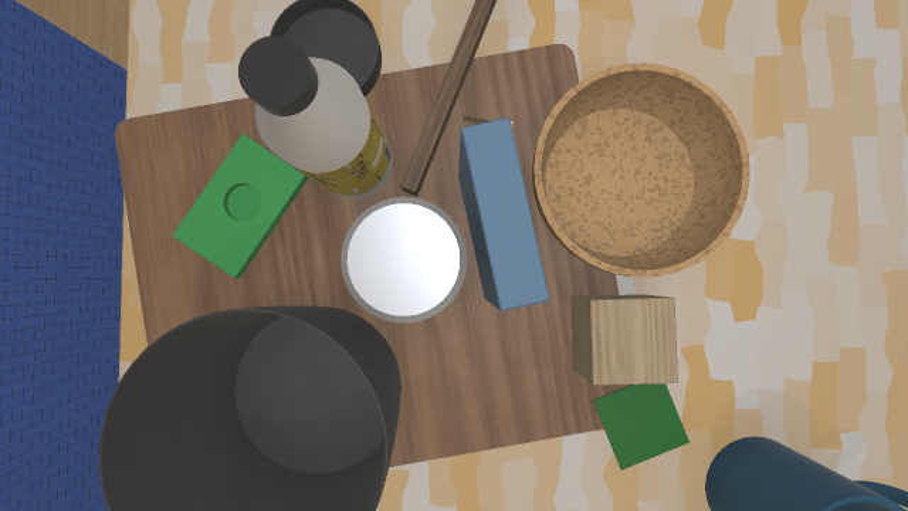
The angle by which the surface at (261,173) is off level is 0 deg.
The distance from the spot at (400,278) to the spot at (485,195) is 0.061 m.
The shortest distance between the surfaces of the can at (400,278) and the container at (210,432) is 0.017 m.
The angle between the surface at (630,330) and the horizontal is 0 deg.
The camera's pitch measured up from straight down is 2 deg.
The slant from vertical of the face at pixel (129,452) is 2 deg.
